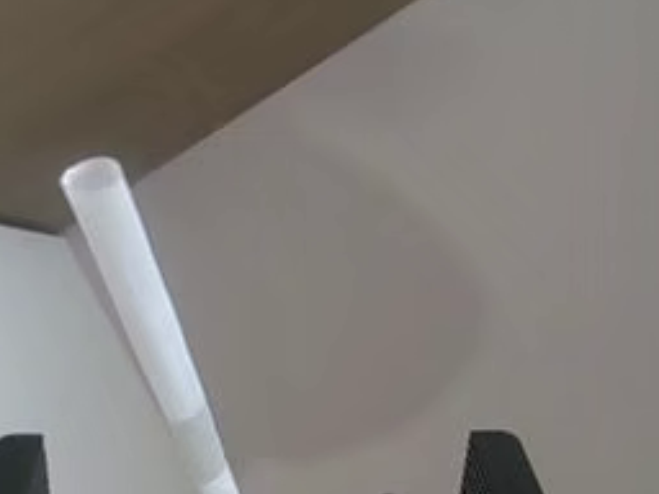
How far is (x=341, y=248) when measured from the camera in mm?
764

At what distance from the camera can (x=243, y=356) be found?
2.564 feet

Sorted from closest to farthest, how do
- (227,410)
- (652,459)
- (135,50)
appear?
1. (135,50)
2. (652,459)
3. (227,410)

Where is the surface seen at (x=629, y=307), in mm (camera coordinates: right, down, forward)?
(199, 41, 702)

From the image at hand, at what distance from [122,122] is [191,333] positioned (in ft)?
0.67

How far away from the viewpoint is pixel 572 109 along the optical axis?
71.9 centimetres

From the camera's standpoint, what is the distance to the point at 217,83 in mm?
685

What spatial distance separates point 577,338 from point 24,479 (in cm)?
59.1

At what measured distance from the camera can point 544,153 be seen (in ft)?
2.38

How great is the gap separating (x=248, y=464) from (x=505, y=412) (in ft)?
0.66

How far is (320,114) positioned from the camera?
76.8 cm

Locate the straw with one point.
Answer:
(148, 315)

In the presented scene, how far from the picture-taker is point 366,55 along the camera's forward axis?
0.76 m

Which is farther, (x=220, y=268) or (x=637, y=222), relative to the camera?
(x=220, y=268)

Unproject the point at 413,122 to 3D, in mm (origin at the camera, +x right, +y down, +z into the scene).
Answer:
(59, -91, 751)

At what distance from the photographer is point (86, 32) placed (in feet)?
1.66

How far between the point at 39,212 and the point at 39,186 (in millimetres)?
53
